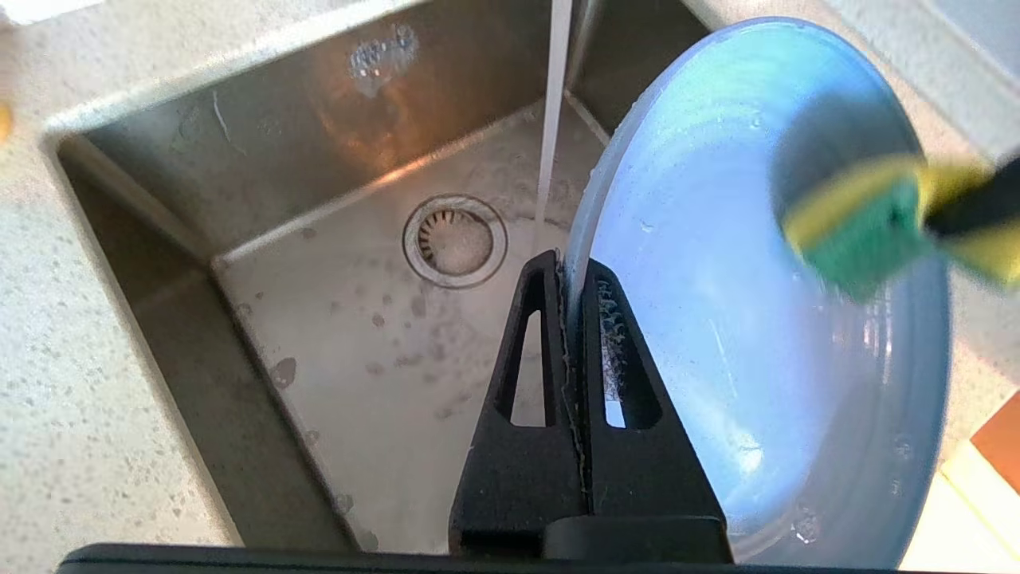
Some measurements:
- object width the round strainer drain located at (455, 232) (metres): 0.111
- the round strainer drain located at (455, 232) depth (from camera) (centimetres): 56.9
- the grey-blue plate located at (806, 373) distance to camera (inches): 9.0
